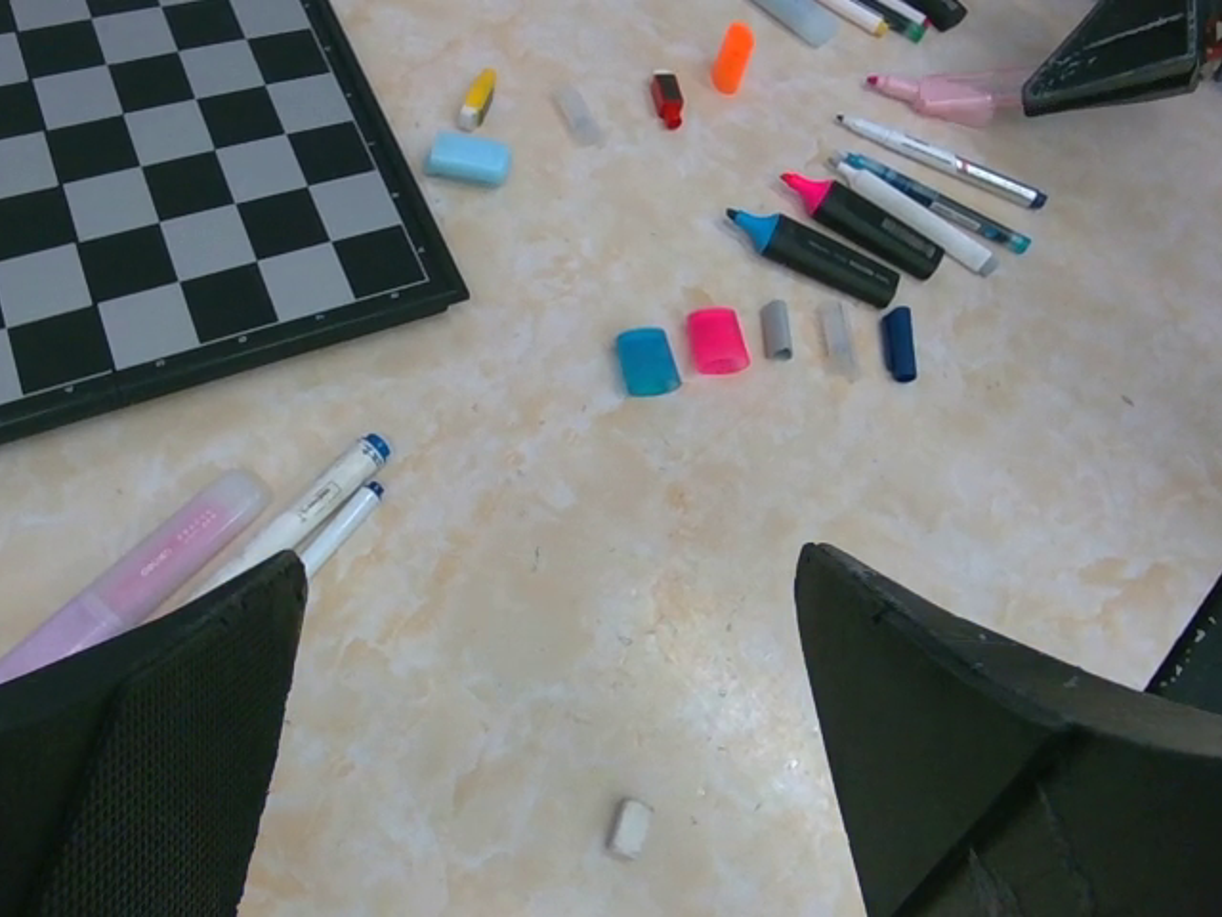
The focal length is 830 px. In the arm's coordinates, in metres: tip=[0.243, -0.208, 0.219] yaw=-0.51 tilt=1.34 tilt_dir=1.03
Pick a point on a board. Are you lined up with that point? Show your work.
Board: at (79, 201)
Going straight down, the gripper lands at: (499, 738)
Error right in the image ≈ -0.206 m
Error up in the image ≈ 0.231 m
Image right, in the arm's axes = (cos(yaw), sin(yaw)) = (cos(-0.51), sin(-0.51)) = (0.873, -0.488)
Image up, in the arm's axes = (-sin(yaw), cos(yaw)) = (0.488, 0.873)
Move = error right · image right + error up · image up = -0.206 · (0.873, -0.488) + 0.231 · (0.488, 0.873) = (-0.067, 0.302) m
Goal = tip + move = (0.243, -0.208) + (-0.067, 0.302) = (0.176, 0.094) m
Length of the move = √((-0.067)² + 0.302²) = 0.309 m
Lined up (within 0.02 m)? 0.309 ≥ 0.02, so no
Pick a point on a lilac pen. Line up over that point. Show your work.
Lilac pen: at (123, 597)
Going straight down, the gripper lands at: (499, 738)
Error right in the image ≈ -0.152 m
Error up in the image ≈ 0.049 m
Image right, in the arm's axes = (cos(yaw), sin(yaw)) = (cos(-0.51), sin(-0.51)) = (0.873, -0.488)
Image up, in the arm's axes = (-sin(yaw), cos(yaw)) = (0.488, 0.873)
Move = error right · image right + error up · image up = -0.152 · (0.873, -0.488) + 0.049 · (0.488, 0.873) = (-0.109, 0.117) m
Goal = tip + move = (0.243, -0.208) + (-0.109, 0.117) = (0.134, -0.091) m
Length of the move = √((-0.109)² + 0.117²) = 0.160 m
Already lined up (within 0.02 m)? 0.160 ≥ 0.02, so no
